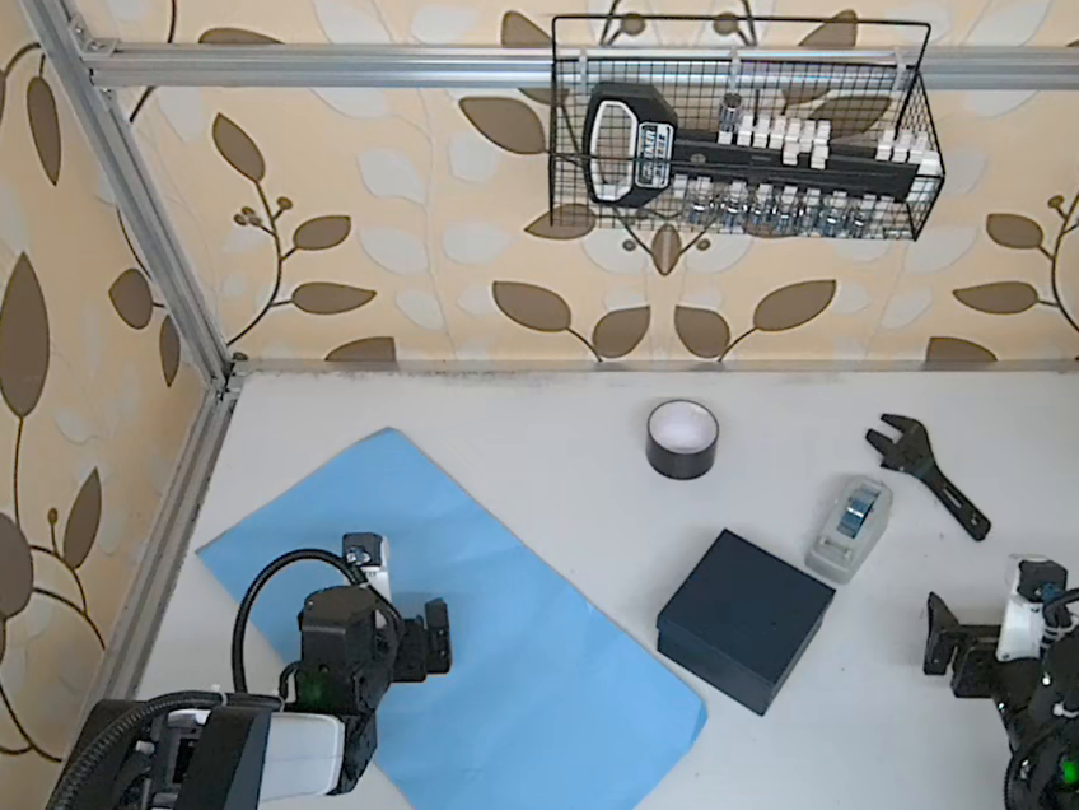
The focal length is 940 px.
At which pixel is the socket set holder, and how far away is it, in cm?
(757, 173), 85.8 cm
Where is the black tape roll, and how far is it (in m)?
(681, 433), 1.145 m
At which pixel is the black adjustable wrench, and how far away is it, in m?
(911, 451), 1.127 m
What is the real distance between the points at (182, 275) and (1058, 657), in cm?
103.2
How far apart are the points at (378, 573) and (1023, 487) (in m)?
0.74
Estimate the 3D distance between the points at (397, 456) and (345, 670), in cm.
44.8
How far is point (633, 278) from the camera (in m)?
1.15
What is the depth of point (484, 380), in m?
1.22
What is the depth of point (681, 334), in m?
1.23
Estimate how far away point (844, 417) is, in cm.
117.3
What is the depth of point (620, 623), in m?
0.99
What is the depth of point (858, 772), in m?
0.89
